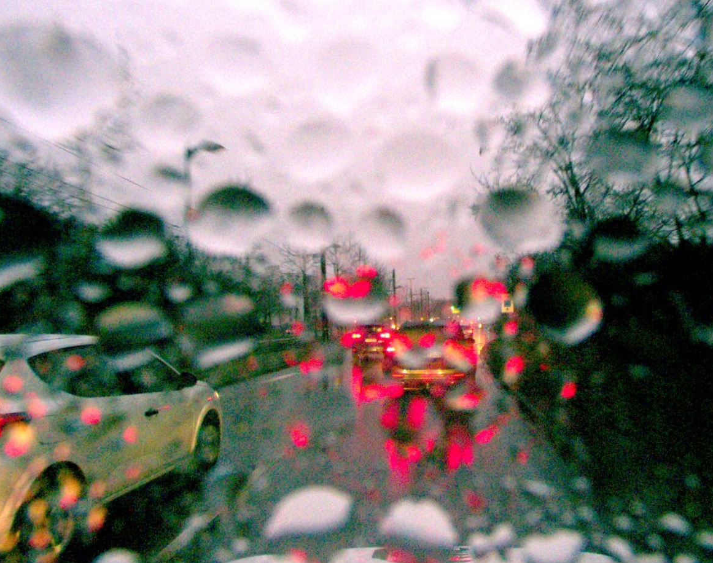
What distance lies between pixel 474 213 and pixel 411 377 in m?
12.0

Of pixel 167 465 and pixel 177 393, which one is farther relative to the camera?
pixel 177 393

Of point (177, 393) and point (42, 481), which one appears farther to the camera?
point (177, 393)

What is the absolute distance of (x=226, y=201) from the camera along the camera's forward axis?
72.5 feet

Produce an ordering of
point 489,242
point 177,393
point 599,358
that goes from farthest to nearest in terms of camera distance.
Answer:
point 489,242 → point 599,358 → point 177,393

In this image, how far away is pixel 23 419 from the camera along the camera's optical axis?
3.67 meters

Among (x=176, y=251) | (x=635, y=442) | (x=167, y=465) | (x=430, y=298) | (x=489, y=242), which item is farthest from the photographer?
(x=489, y=242)

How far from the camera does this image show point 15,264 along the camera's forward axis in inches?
1673

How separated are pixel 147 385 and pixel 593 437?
4.86 m

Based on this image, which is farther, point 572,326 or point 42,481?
point 572,326

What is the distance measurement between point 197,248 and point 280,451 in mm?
38128

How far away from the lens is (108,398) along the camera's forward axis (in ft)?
15.3

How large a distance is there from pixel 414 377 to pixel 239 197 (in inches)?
513

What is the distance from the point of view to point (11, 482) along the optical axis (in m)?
3.50

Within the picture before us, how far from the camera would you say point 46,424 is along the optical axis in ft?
12.8

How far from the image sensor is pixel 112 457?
181 inches

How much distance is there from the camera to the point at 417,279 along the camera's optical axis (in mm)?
11179

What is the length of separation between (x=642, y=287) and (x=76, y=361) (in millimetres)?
21665

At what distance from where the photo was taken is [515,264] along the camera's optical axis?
52.8 meters

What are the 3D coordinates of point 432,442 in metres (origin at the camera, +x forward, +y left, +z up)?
(10.68, -1.44, -2.91)

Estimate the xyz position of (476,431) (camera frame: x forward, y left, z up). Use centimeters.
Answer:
(1054, -223, -271)

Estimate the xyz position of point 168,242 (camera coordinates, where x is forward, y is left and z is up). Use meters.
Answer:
(41.76, 12.31, 2.54)

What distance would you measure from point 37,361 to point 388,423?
7418mm
